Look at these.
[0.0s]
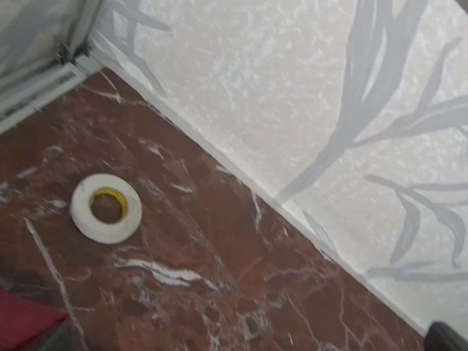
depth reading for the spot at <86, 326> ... 33 cm.
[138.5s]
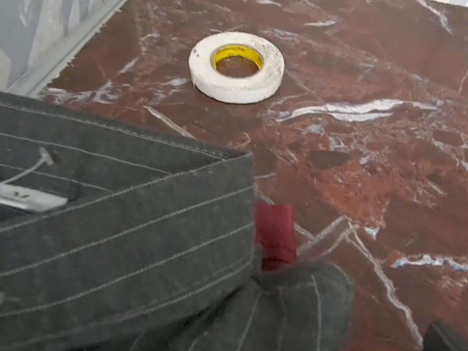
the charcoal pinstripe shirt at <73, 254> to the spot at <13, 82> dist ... 31 cm.
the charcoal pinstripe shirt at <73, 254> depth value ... 9 cm.
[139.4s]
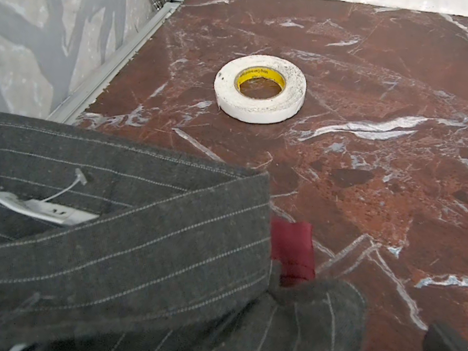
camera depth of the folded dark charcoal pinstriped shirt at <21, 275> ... 10 cm.
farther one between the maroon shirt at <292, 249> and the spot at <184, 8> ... The spot at <184, 8>.
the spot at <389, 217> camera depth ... 21 cm.
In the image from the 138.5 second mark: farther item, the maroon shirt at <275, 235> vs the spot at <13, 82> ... The spot at <13, 82>.
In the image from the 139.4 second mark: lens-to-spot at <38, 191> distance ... 15 cm.
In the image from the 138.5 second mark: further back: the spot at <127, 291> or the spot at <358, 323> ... The spot at <358, 323>.
